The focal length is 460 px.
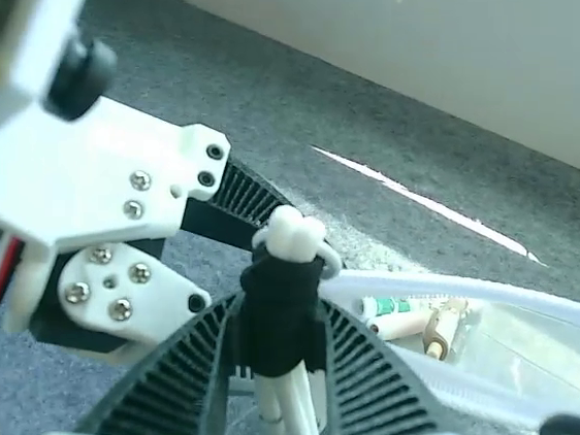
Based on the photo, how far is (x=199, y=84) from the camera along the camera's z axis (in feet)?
1.75

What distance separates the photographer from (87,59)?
85mm

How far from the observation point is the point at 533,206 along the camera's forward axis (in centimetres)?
42.6

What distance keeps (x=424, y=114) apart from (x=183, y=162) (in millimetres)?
437

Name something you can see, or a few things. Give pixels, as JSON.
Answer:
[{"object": "white cord knot", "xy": [292, 235]}]

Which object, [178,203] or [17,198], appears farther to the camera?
[178,203]

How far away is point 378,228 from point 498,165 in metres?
0.17

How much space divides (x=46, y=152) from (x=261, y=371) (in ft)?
0.24

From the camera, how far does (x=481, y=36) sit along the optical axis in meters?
0.47

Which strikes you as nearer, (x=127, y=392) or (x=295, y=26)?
(x=127, y=392)

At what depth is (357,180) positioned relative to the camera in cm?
43.2

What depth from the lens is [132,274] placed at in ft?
0.41

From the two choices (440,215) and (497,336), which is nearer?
(497,336)

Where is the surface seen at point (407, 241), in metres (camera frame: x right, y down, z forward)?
(0.097, 0.020, 0.381)

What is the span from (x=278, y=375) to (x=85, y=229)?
59 millimetres

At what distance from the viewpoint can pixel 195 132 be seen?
0.15m

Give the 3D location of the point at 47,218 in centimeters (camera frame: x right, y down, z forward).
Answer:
(-5.7, 0.0, 11.2)

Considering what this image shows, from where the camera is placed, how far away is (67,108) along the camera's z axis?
0.09m
